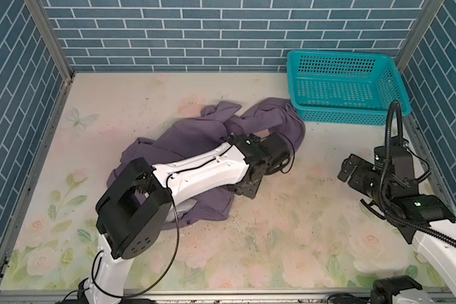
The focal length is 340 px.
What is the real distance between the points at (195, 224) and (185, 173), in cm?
39.6
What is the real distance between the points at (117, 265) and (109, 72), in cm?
83.3
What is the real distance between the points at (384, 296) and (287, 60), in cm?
70.7
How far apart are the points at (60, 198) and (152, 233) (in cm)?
54.1
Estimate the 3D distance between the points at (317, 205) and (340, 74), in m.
0.489
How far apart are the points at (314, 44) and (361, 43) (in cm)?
16.0
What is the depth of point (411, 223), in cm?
55.9
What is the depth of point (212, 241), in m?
0.865
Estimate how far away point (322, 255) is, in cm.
84.6
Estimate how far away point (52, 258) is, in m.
0.837
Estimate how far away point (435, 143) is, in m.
1.058
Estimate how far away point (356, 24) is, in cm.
111.2
